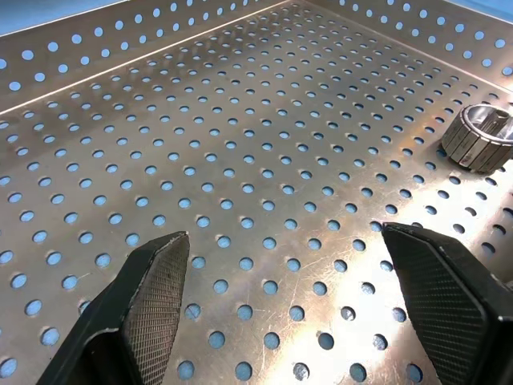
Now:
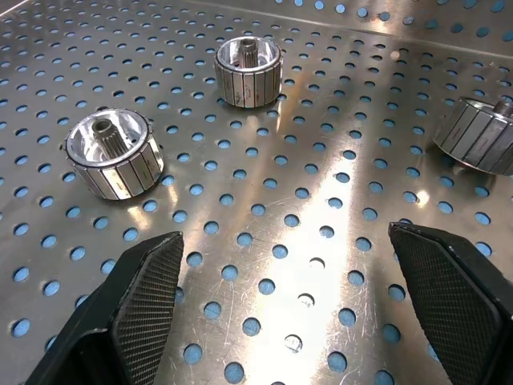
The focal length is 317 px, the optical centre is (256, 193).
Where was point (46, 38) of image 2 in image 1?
[277, 44]
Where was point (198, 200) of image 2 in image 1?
hidden
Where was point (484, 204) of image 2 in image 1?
out of view
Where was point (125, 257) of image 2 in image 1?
on the gripper
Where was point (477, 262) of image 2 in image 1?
on the gripper
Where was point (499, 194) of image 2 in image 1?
out of view
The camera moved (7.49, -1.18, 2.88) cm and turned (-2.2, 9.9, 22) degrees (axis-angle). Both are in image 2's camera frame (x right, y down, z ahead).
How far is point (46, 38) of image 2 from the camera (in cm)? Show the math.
Match in image 1: (277, 44)
Lens distortion: small
With the camera's turn undone = (277, 44) rotated by (2.2, -9.9, -22) degrees = (161, 40)
Shift in x = 161 − 46 = 115 px
Pixels from centre = 161 − 256 = -95 px
Depth = (focal length × move right − pixels from centre × move ahead) ÷ shift = (317 × 7.49 − (-95) × 2.88) ÷ 115 = (2374.33 − (-273.6)) ÷ 115 = 2647.93 ÷ 115 = 23.0 cm
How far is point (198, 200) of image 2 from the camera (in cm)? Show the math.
Match in image 1: hidden, so can't triangulate
Depth ≈ 14.4 cm
